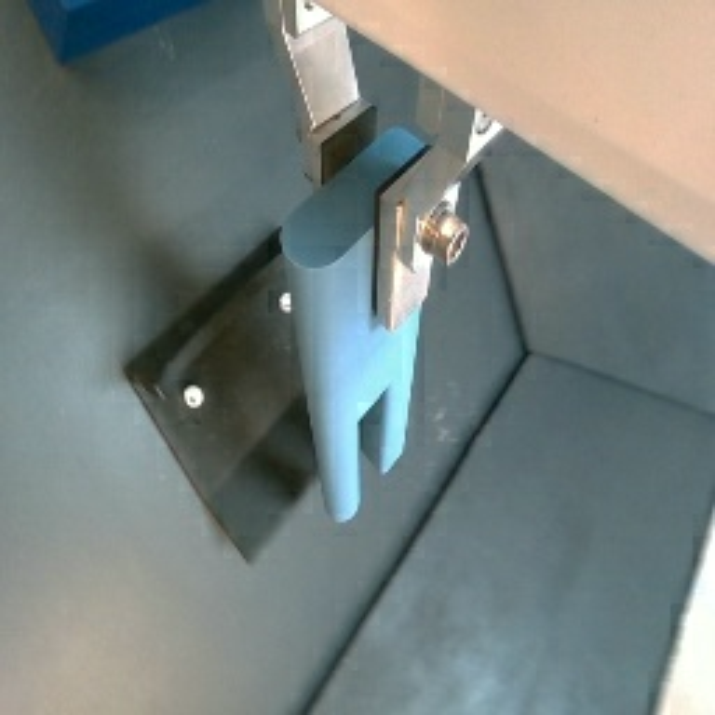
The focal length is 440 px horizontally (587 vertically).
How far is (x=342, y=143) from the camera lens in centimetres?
14.2

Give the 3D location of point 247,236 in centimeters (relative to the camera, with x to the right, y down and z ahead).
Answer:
(-6.6, -5.9, 28.1)

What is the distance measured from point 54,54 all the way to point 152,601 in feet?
0.744

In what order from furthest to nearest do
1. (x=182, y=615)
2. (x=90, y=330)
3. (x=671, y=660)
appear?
(x=671, y=660) > (x=182, y=615) > (x=90, y=330)

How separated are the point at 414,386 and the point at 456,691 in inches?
7.12

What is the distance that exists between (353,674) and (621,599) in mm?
239

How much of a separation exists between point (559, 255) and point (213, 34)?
13.46 inches

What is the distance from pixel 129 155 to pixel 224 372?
106mm

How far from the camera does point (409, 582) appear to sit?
35.8 cm

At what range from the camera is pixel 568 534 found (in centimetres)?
39.1

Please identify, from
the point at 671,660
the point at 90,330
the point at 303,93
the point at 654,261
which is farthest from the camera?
the point at 654,261

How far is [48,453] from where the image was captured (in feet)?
0.725

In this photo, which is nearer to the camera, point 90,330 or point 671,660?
point 90,330

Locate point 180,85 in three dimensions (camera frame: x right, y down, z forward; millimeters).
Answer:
(-99, -119, 253)

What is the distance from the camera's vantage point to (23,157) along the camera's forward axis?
21.1cm

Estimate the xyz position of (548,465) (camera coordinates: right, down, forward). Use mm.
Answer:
(192, 78, 417)

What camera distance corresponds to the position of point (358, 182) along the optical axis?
139mm

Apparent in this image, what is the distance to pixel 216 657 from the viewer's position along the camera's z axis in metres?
0.279

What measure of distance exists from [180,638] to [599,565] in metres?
0.347

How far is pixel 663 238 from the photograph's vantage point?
0.409m

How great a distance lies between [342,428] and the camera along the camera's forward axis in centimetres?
18.1

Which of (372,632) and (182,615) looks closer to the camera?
(182,615)
